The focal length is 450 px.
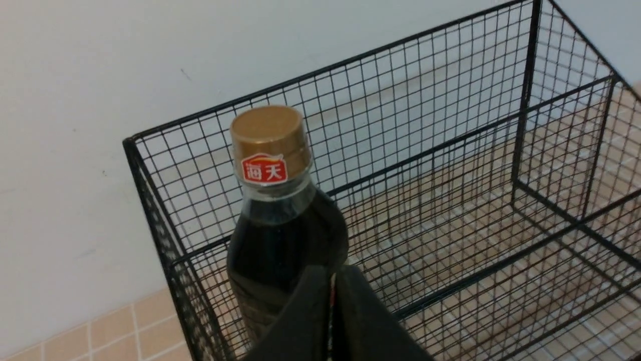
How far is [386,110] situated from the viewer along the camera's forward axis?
1.713 feet

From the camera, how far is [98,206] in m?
0.446

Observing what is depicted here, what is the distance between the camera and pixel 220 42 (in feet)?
1.317

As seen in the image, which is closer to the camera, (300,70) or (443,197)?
(300,70)

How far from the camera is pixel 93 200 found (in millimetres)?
440

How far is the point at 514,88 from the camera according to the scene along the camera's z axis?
60.3 cm

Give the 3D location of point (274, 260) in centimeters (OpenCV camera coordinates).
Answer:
(-2.4, 3.7, 22.7)

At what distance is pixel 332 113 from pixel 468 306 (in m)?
0.246

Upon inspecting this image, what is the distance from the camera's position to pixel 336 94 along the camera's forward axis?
0.482 m

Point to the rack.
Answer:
(523, 100)

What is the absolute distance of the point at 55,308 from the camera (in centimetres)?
49.3

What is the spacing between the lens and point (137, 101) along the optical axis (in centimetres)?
40.4

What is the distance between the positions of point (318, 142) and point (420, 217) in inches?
6.03

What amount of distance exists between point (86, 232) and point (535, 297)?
1.491 ft

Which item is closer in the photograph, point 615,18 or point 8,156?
point 8,156

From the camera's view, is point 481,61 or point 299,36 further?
point 481,61

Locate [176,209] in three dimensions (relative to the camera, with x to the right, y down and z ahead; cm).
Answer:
(-15.6, 2.5, 48.2)

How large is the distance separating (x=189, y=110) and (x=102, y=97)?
74mm
